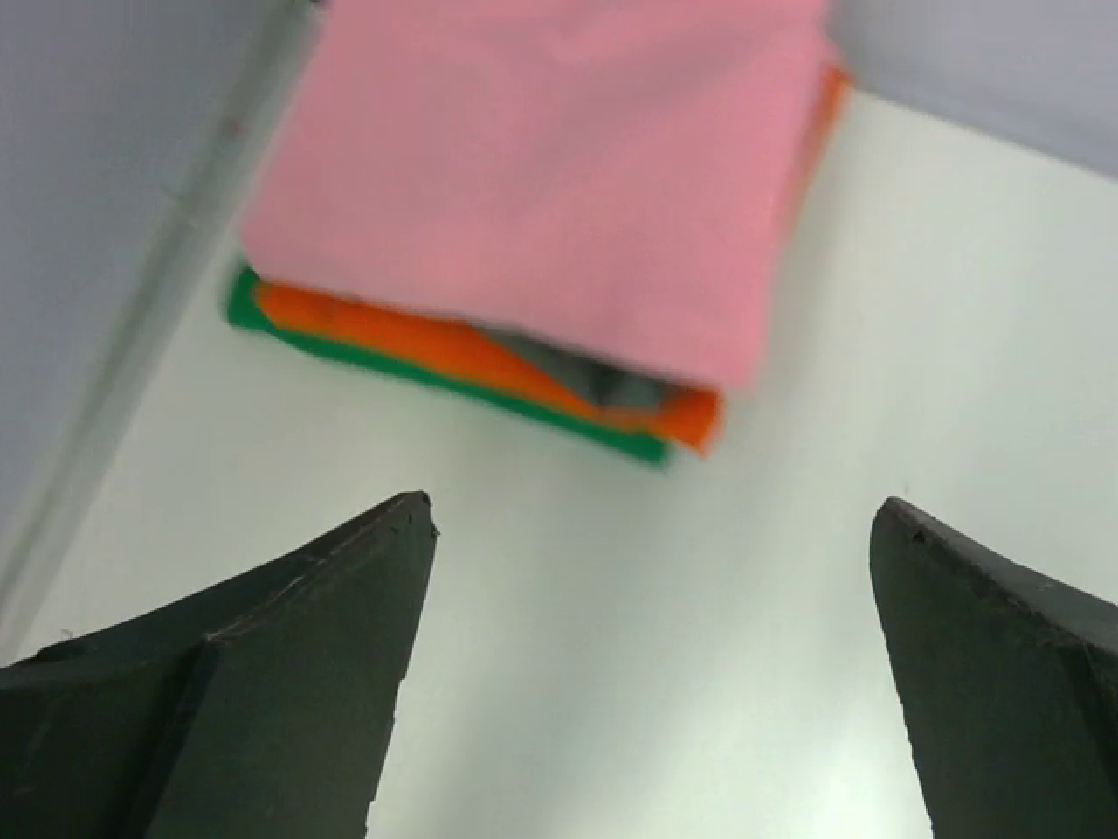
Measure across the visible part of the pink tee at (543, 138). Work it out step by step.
Actual size: about 22.5 cm
Edges: (302, 78), (788, 200)
Size in the image = sqrt((788 - 302)^2 + (200 - 78)^2) = 501 px
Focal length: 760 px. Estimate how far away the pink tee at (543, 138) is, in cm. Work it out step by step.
Distance = focal length * actual size / size in the image = 760 * 22.5 / 501 = 34.1 cm
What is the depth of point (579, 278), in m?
0.318
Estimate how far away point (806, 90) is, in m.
0.334
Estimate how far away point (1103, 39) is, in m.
0.353
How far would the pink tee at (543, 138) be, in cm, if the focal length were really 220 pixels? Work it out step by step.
Distance = focal length * actual size / size in the image = 220 * 22.5 / 501 = 9.9 cm
